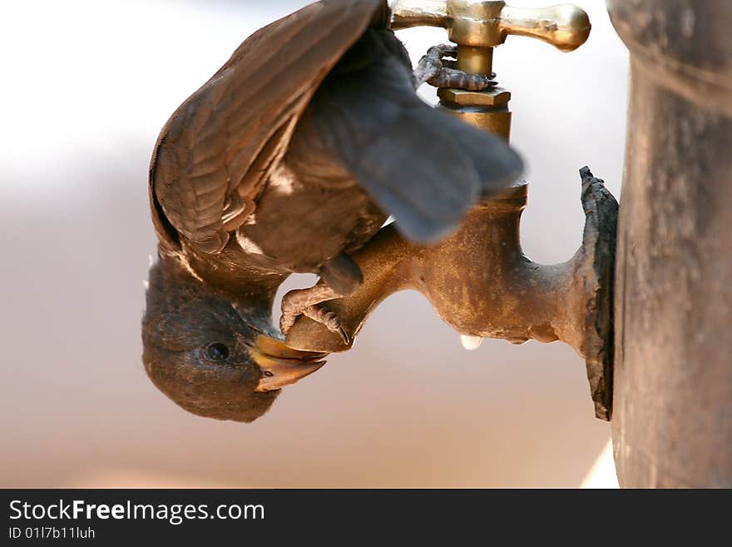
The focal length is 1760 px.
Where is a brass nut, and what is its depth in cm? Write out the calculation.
Position in the image: (475, 96)
Edges: (437, 96), (510, 98)
Size in pixels = sqrt((510 - 437)^2 + (98 - 96)^2) = 73 px
Real size ≈ 2.1 cm
Depth = focal length * real size / size in pixels = 1760 * 2.1 / 73 = 50.6 cm
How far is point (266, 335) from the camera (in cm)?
59.2
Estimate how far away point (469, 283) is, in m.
0.524
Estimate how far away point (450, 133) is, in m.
0.445
